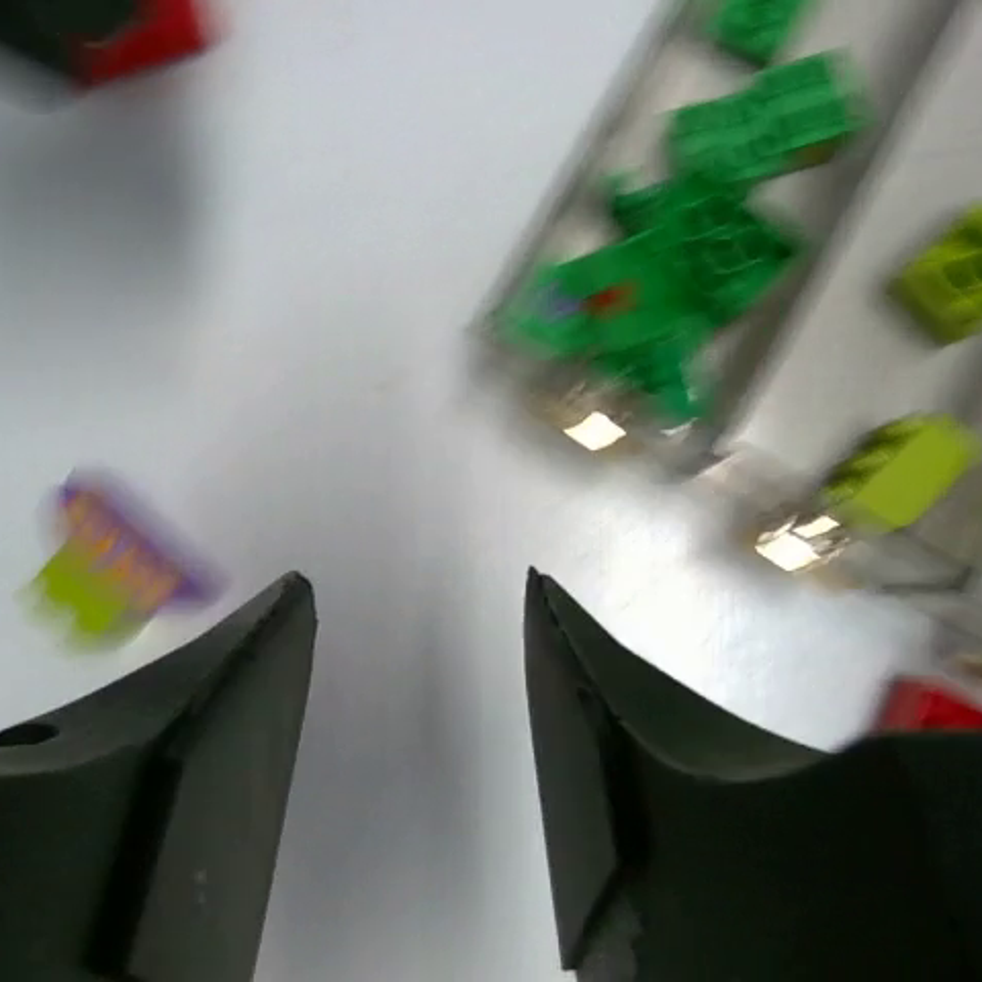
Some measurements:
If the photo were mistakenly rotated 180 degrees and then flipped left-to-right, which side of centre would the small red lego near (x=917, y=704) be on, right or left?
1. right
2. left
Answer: 1
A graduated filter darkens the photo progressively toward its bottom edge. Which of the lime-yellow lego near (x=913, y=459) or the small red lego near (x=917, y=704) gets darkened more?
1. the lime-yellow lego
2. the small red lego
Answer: 2
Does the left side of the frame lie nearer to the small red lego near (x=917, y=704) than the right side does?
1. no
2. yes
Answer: 1
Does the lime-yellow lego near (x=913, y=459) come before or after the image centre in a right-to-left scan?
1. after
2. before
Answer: 2
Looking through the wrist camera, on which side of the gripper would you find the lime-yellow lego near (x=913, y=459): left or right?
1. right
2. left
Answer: 1
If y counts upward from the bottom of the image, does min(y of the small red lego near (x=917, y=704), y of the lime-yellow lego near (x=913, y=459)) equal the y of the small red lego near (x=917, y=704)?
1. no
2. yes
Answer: 2
